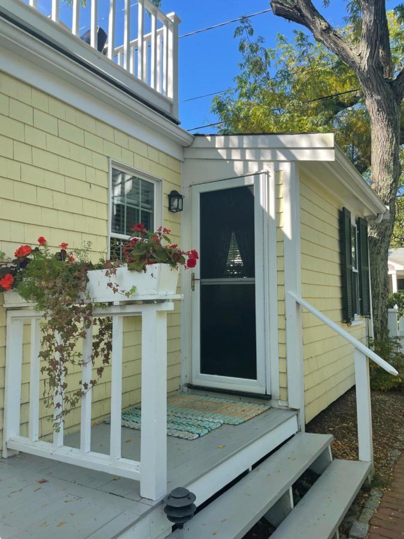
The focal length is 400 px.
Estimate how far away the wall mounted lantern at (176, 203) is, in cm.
410.9
